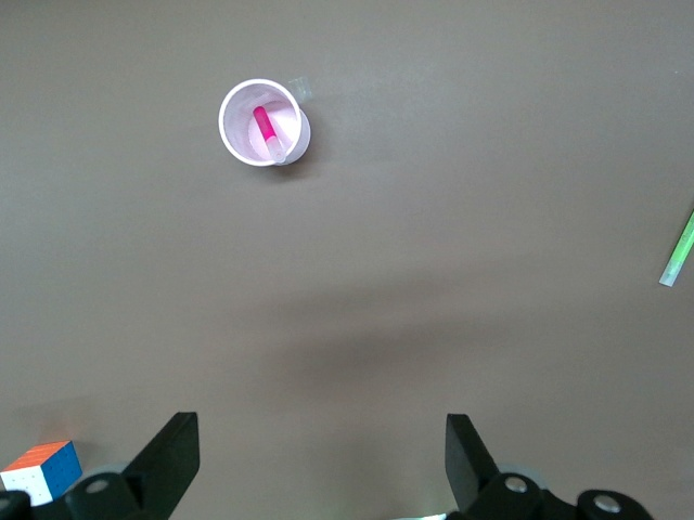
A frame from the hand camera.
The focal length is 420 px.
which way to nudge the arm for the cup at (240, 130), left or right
Easy: left.
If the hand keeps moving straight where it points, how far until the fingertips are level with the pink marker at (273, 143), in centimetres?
About 30.0 centimetres, forward only.
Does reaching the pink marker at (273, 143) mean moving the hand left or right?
Going by the photo, left.
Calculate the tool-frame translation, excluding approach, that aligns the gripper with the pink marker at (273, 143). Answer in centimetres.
Go 7.2 centimetres left and 16.6 centimetres up.
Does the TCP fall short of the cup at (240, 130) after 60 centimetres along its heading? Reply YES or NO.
NO
